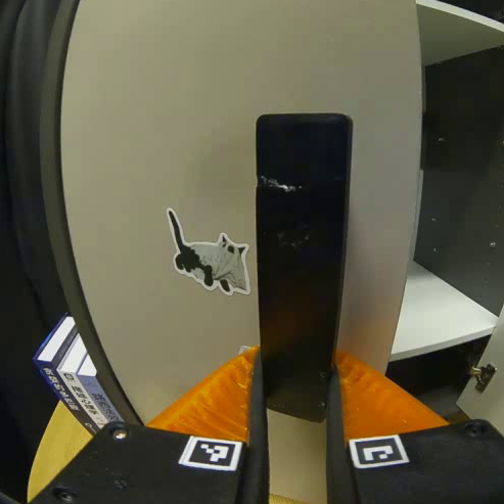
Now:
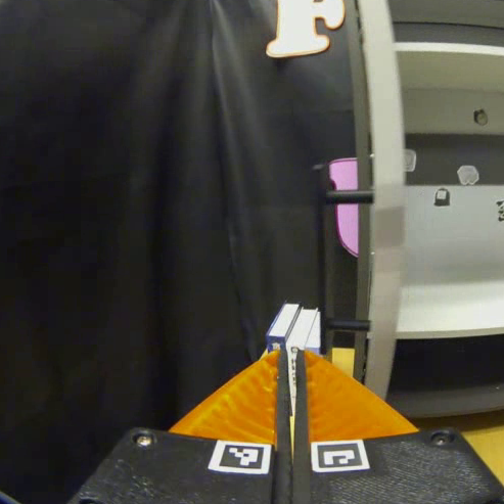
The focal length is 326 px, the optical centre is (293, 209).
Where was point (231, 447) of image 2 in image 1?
on the gripper
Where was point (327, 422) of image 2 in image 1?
on the gripper
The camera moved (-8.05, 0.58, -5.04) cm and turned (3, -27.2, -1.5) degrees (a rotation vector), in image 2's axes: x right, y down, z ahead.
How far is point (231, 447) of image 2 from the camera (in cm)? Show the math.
In image 1: it moves with the camera, so can't triangulate
Estimated depth ≈ 5.7 cm
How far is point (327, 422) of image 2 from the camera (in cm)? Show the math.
In image 1: it moves with the camera, so can't triangulate
Estimated depth ≈ 7.4 cm
